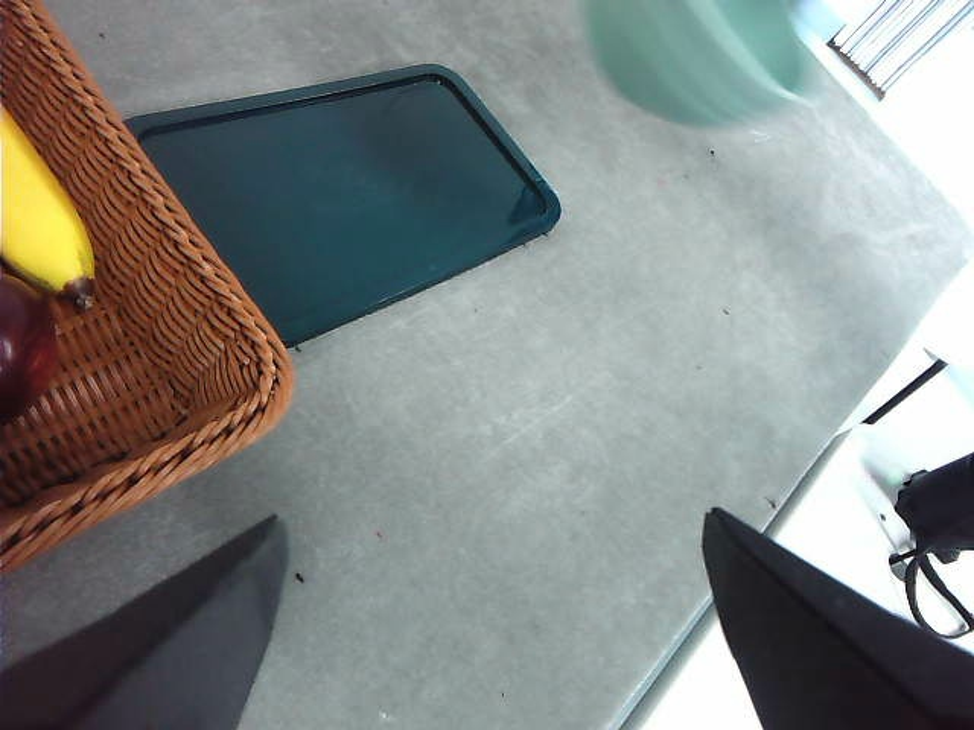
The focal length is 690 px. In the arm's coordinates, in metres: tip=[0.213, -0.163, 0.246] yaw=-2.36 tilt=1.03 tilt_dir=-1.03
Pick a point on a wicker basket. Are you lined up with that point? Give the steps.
Wicker basket: at (174, 376)
Going straight down, the gripper lands at: (304, 726)
Error right in the image ≈ -0.088 m
Error up in the image ≈ 0.140 m
Image right, in the arm's axes = (cos(yaw), sin(yaw)) = (cos(-2.36), sin(-2.36)) = (-0.710, -0.704)
Image up, in the arm's axes = (-sin(yaw), cos(yaw)) = (0.704, -0.710)
Move = error right × image right + error up × image up = -0.088 × (-0.710, -0.704) + 0.140 × (0.704, -0.710) = (0.161, -0.037) m
Goal = tip + move = (0.213, -0.163) + (0.161, -0.037) = (0.374, -0.200) m
Distance to move = √(0.161² + (-0.037)²) = 0.165 m
Lined up (within 0.02 m)? 0.165 ≥ 0.02, so no
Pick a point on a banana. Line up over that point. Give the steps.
Banana: at (46, 247)
Going straight down, the gripper lands at: (304, 726)
Error right in the image ≈ -0.146 m
Error up in the image ≈ 0.166 m
Image right, in the arm's axes = (cos(yaw), sin(yaw)) = (cos(-2.36), sin(-2.36)) = (-0.710, -0.704)
Image up, in the arm's axes = (-sin(yaw), cos(yaw)) = (0.704, -0.710)
Move = error right × image right + error up × image up = -0.146 × (-0.710, -0.704) + 0.166 × (0.704, -0.710) = (0.221, -0.015) m
Goal = tip + move = (0.213, -0.163) + (0.221, -0.015) = (0.434, -0.178) m
Distance to move = √(0.221² + (-0.015)²) = 0.222 m
Lined up to begin with (within 0.02 m)? 0.222 ≥ 0.02, so no
